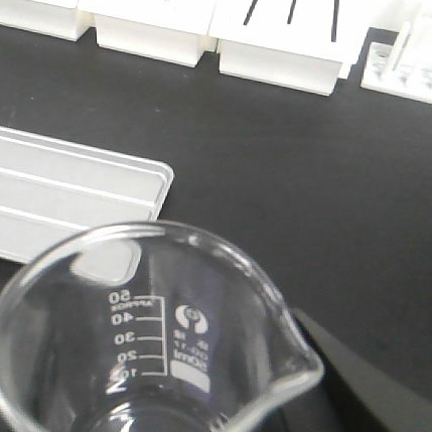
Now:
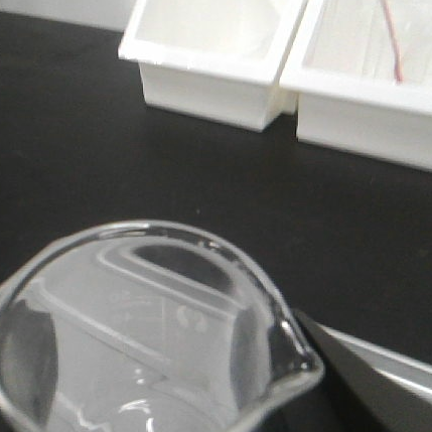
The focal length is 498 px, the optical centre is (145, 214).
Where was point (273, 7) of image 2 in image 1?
out of view
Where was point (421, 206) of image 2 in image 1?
[169, 67]
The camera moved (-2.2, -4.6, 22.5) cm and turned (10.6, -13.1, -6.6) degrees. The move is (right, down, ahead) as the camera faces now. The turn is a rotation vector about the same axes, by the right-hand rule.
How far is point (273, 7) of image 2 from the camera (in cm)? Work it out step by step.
Match in image 1: out of view, so can't triangulate
Depth ≈ 57.4 cm
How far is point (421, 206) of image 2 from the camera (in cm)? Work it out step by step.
Match in image 1: (169, 67)
Lens distortion: small
Corrected for the turn = (169, 67) rotated by (-10.6, 13.1, 6.6) degrees = (295, 170)
Parallax in x = 295 - 421 = -126 px
Pixels from centre = 295 - 145 = 150 px
Depth = (focal length * move right - pixels from centre * move ahead) / parallax = (498 * (-2.2) - 150 * 22.5) / (-126) = (-1095.6 - 3375) / (-126) = -4470.6 / (-126) = 35.5 cm
